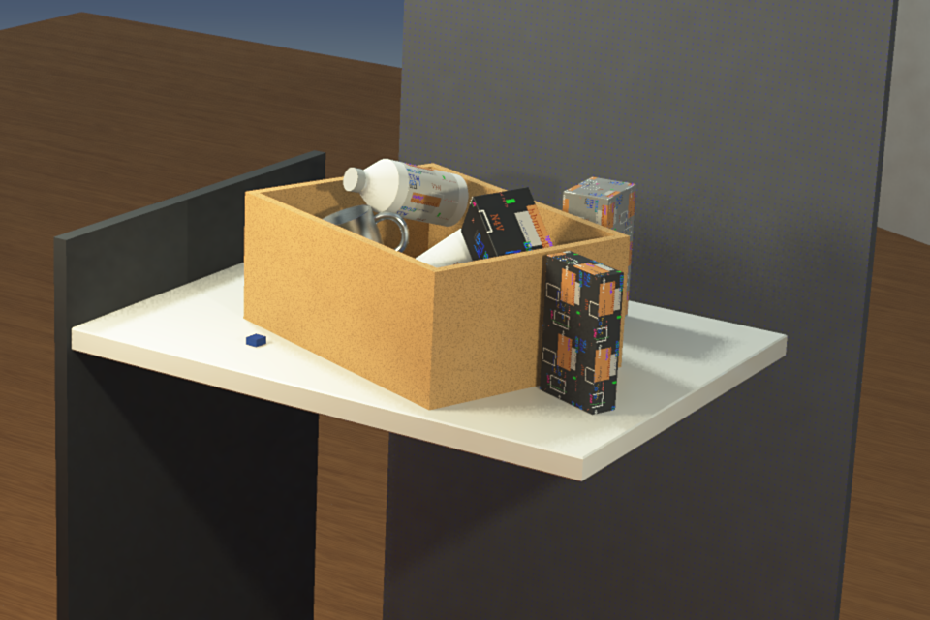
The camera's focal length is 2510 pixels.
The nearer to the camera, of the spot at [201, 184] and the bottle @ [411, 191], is the bottle @ [411, 191].
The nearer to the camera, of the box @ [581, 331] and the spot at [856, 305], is the box @ [581, 331].
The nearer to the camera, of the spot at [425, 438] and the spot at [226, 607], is the spot at [425, 438].
